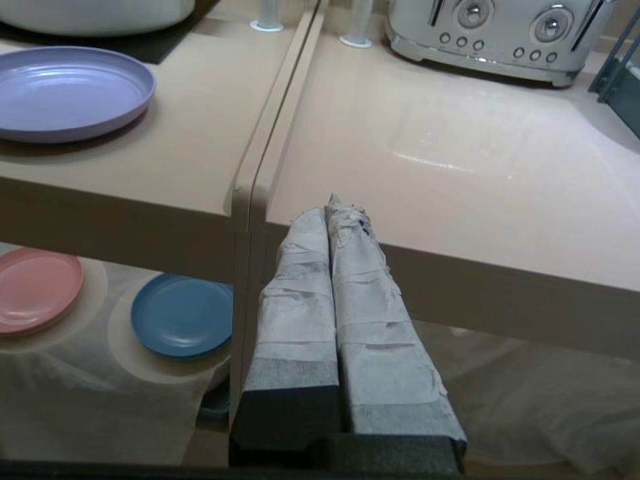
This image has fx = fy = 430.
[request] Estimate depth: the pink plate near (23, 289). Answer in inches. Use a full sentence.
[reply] The distance from the camera to the pink plate near (23, 289) is 28.8 inches.
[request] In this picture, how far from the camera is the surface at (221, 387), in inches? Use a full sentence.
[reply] The surface at (221, 387) lies at roughly 27.9 inches from the camera.
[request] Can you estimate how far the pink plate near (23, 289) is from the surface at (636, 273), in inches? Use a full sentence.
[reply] The estimated distance from the pink plate near (23, 289) to the surface at (636, 273) is 34.7 inches.
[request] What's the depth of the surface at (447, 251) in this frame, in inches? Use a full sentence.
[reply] The distance from the camera to the surface at (447, 251) is 14.2 inches.
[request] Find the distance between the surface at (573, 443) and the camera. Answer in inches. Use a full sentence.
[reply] Seen from the camera, the surface at (573, 443) lies at a depth of 30.4 inches.
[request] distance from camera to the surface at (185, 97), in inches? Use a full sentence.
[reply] Seen from the camera, the surface at (185, 97) lies at a depth of 19.2 inches.
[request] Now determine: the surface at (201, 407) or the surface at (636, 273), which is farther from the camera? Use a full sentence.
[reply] Of the surface at (201, 407) and the surface at (636, 273), the more distant from the viewpoint is the surface at (201, 407).
